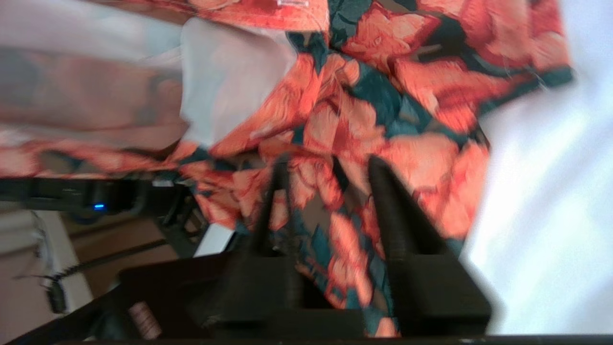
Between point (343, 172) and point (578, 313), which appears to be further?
point (343, 172)

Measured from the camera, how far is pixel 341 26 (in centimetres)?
26.5

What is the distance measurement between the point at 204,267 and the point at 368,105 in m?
0.30

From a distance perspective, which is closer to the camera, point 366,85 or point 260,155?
point 366,85

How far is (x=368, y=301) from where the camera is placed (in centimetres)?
30.6

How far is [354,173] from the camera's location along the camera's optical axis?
0.30 meters

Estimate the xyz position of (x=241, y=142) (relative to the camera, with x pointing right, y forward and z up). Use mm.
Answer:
(-46, 214, 21)

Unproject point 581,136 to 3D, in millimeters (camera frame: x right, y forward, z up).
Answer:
(165, 186, 22)

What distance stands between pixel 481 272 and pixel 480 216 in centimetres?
4.7

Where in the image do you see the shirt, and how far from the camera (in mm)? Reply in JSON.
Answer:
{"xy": [383, 86], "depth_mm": 213}

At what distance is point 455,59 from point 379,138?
0.08 metres

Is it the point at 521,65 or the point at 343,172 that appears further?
the point at 343,172

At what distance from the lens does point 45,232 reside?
1072mm

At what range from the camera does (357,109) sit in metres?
0.23

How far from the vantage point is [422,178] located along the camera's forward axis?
26.4 centimetres

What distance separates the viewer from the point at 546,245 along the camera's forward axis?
0.21 metres

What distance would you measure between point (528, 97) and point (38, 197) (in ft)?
2.01

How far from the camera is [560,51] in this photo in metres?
0.18
